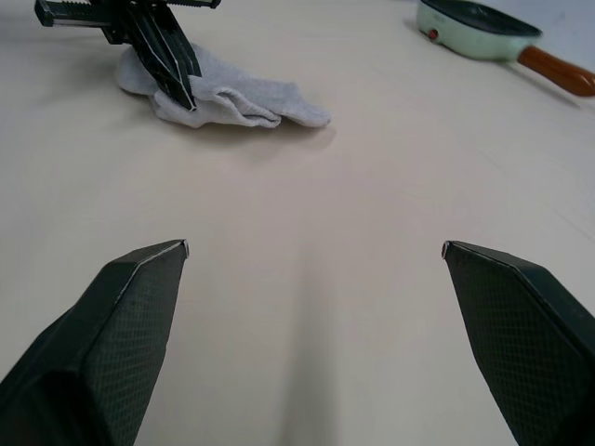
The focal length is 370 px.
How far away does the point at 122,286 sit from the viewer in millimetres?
66

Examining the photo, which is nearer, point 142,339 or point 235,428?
point 142,339

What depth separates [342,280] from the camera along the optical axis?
180 millimetres

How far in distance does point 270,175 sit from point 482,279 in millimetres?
162

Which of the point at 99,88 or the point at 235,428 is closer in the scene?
the point at 235,428

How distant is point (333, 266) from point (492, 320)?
110mm

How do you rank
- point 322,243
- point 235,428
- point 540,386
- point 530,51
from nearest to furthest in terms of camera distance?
point 540,386, point 235,428, point 322,243, point 530,51

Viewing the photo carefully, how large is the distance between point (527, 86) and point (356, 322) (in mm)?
458

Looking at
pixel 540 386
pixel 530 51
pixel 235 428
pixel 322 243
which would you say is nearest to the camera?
pixel 540 386

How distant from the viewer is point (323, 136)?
0.893 ft

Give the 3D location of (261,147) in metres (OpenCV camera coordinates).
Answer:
(-0.024, -0.049, 0.246)

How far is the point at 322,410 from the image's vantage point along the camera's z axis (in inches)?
5.31

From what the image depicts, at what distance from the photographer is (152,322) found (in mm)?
77

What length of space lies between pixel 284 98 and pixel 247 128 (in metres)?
0.05

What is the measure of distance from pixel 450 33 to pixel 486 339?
0.56 m

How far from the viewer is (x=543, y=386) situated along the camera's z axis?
0.203ft

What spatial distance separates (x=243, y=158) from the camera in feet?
0.76

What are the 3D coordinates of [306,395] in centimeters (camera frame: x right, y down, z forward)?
(0.3, 6.7, 13.8)

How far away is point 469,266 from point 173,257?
0.07 meters

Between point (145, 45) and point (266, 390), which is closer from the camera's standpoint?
point (266, 390)

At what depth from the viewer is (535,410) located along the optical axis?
0.209 feet

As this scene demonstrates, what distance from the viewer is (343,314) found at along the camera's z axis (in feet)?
0.55

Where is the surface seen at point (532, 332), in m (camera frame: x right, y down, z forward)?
(0.042, 0.020, 0.065)
